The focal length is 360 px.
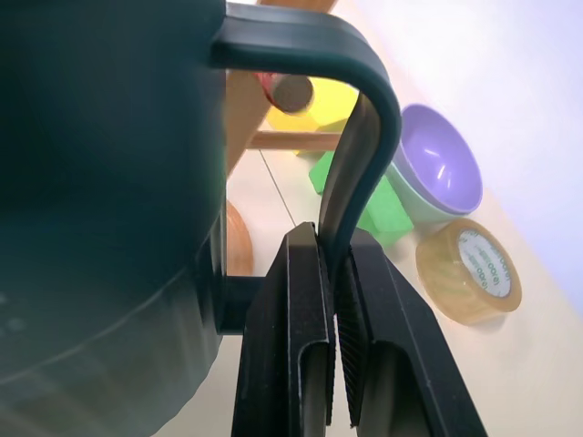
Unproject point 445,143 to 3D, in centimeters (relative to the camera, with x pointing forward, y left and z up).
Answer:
(40.1, -17.8, 8.4)

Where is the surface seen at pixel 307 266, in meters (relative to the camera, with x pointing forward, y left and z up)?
(0.071, -0.004, -0.010)

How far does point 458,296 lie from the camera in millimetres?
342

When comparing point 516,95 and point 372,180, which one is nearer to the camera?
point 372,180

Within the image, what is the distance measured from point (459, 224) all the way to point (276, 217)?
0.200m

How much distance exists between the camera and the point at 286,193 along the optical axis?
34.5 centimetres

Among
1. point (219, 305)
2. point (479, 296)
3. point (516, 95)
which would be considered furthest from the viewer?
point (516, 95)

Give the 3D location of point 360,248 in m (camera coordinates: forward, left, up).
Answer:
(0.076, -0.015, -0.006)

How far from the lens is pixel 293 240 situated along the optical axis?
79 millimetres

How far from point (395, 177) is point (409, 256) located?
0.308ft

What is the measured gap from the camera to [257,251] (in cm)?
29.3

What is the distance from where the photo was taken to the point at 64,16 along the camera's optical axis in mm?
44

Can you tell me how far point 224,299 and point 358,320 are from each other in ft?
0.143

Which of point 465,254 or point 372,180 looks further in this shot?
point 465,254

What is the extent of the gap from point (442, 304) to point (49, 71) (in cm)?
37.5

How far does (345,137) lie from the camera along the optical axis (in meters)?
0.071

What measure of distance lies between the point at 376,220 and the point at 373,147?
0.835ft

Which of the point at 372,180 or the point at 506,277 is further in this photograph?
the point at 506,277

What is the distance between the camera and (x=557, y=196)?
51.3 centimetres

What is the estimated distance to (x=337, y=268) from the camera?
76mm

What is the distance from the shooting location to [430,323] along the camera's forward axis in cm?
6.2

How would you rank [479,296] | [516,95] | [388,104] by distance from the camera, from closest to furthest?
[388,104], [479,296], [516,95]

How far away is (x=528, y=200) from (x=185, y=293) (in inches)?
23.94
